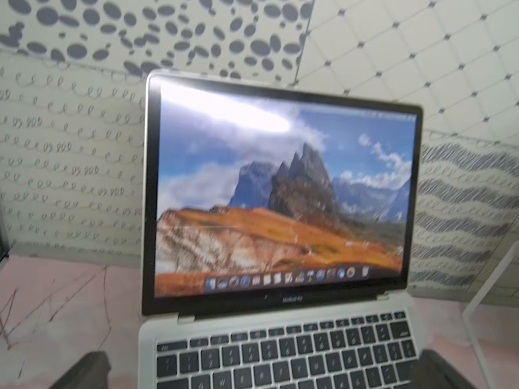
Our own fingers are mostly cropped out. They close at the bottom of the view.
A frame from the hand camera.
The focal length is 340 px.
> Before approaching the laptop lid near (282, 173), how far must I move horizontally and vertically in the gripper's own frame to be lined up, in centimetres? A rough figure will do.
Right by 2 cm, then down by 6 cm
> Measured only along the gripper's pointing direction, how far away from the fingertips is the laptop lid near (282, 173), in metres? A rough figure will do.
0.24 m
